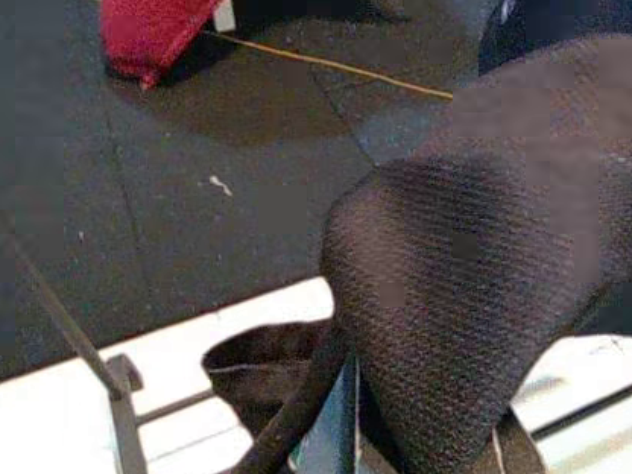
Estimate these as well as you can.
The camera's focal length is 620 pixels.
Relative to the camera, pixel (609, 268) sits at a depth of 7 cm.
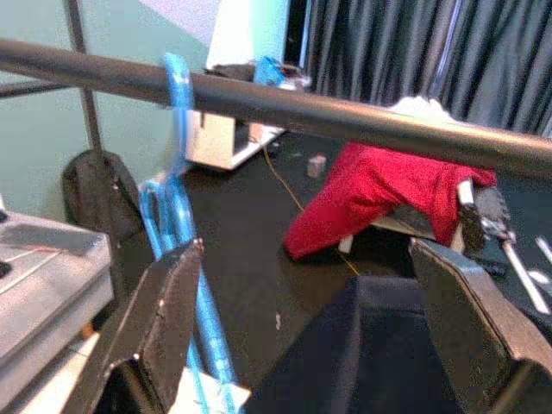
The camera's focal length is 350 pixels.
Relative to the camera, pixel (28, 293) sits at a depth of 73 cm.
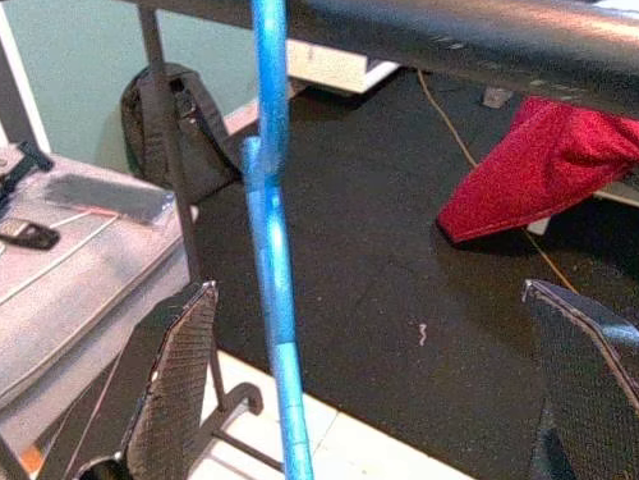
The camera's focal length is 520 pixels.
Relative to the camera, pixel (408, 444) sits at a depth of 94 cm.
